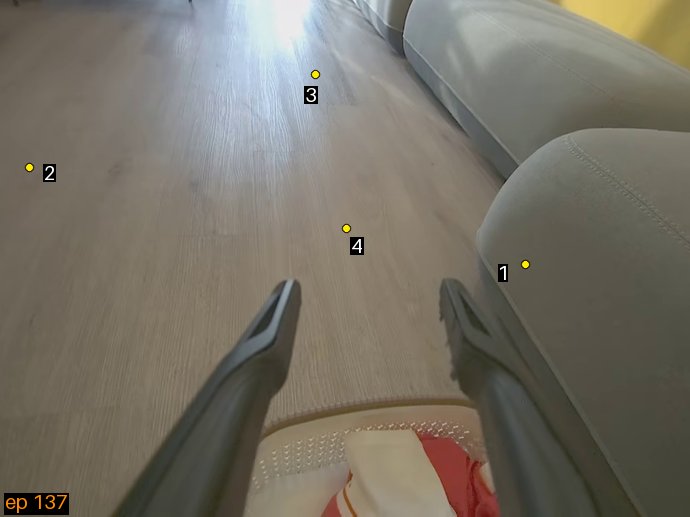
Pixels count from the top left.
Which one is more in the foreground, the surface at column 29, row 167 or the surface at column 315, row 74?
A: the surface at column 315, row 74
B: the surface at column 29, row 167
B
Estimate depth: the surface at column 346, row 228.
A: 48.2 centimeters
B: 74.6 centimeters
B
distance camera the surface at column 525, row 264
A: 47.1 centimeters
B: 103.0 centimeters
A
